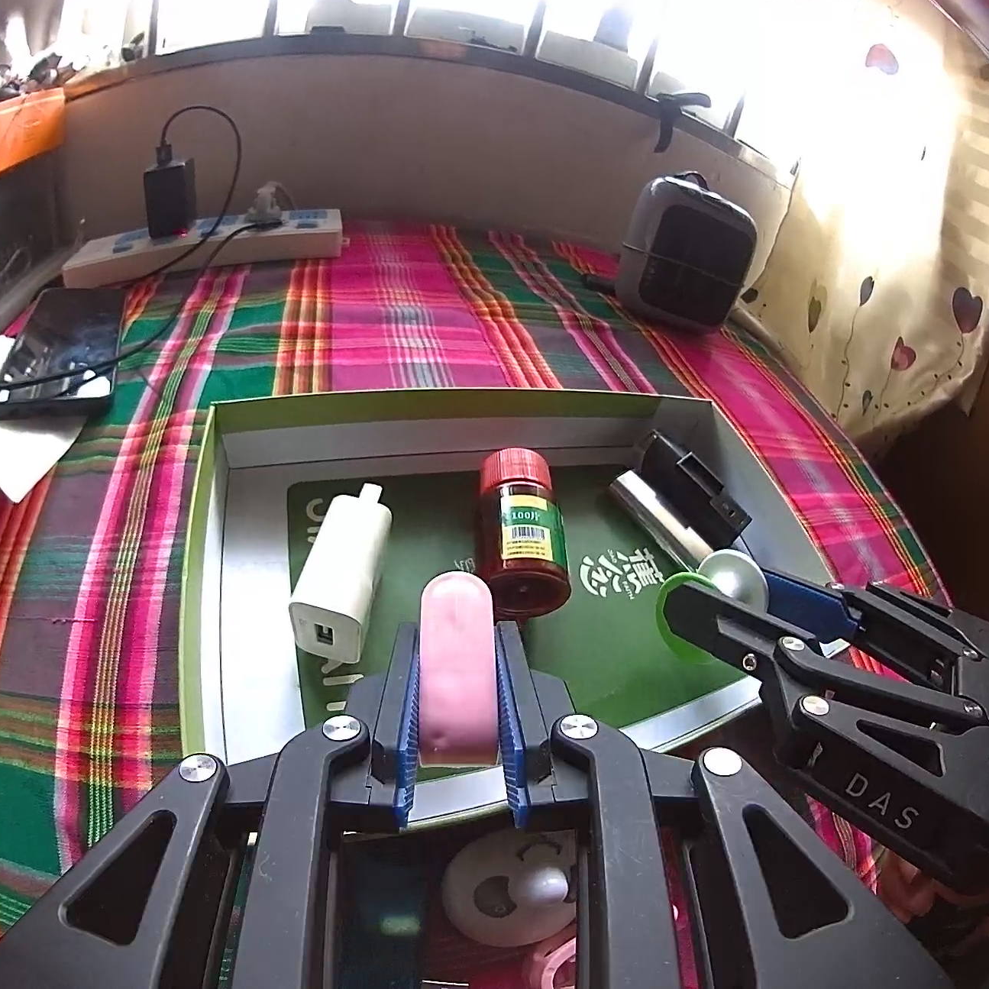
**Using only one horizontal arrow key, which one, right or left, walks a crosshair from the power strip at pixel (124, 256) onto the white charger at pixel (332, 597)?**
right

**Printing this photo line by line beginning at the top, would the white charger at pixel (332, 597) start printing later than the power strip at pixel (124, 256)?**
yes

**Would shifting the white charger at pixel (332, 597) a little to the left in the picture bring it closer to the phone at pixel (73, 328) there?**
yes

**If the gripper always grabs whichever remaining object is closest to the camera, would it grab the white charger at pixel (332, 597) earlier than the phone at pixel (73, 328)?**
yes

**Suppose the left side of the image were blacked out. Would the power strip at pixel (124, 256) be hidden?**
yes

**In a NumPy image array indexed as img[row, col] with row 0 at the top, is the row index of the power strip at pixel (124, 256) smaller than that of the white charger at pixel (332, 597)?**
yes

